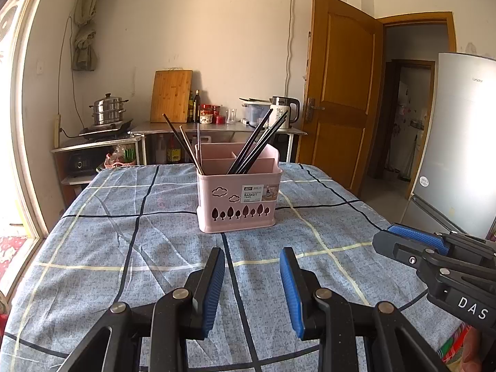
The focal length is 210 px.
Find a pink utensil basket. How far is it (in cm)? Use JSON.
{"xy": [232, 202], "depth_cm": 36.6}
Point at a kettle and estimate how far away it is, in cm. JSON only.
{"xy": [282, 104], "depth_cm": 132.3}
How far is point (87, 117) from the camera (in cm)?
128.9
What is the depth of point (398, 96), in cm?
258.6
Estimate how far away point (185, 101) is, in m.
1.470
